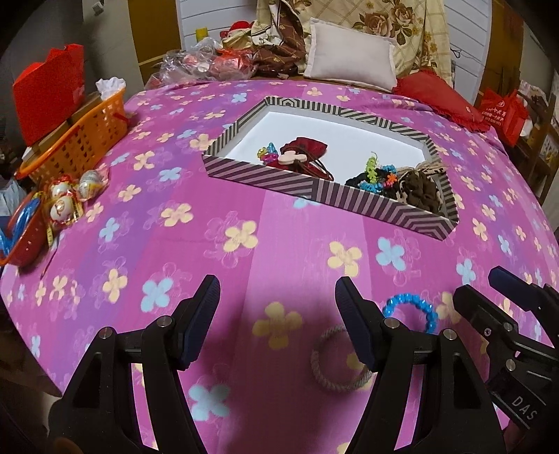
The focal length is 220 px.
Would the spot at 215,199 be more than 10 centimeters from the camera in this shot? yes
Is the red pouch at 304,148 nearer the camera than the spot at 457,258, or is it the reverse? the spot at 457,258
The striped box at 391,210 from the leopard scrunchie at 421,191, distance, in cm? approx. 6.4 centimeters
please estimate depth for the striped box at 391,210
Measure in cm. approx. 21.0 centimeters
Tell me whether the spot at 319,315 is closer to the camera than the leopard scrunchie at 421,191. yes
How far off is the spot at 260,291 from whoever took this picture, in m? approx. 0.186 meters
